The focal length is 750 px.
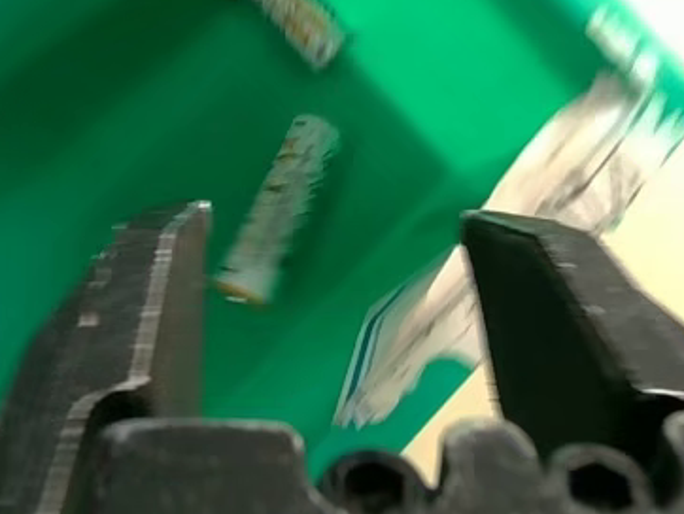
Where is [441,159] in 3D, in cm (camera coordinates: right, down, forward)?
(3.0, -2.9, 22.6)

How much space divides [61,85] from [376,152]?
0.303 feet

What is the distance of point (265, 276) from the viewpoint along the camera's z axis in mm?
205

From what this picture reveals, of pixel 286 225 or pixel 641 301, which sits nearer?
pixel 641 301

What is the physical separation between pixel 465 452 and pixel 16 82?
177 millimetres

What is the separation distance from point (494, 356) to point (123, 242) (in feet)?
0.17

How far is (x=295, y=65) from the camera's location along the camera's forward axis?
0.22 metres

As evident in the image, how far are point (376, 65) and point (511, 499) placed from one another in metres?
0.17

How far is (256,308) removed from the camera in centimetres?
21.1

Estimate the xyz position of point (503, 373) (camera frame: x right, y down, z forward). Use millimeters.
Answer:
(20, 14, 97)

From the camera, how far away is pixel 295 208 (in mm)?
209

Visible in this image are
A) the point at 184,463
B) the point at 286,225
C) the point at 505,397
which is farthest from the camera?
the point at 286,225

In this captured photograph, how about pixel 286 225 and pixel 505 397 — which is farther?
pixel 286 225

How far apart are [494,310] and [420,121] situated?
0.13m

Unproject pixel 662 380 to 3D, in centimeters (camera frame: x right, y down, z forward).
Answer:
(2.8, 1.1, 6.8)

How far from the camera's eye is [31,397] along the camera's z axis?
0.06m

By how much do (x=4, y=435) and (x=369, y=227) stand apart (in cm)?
16.7

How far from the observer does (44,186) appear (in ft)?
0.63

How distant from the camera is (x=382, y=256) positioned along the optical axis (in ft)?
0.72

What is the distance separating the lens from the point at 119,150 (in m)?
0.20

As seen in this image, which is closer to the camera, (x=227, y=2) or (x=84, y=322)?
(x=84, y=322)

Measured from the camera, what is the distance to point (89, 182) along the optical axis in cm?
19.8

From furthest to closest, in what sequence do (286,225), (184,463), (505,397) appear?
(286,225), (505,397), (184,463)
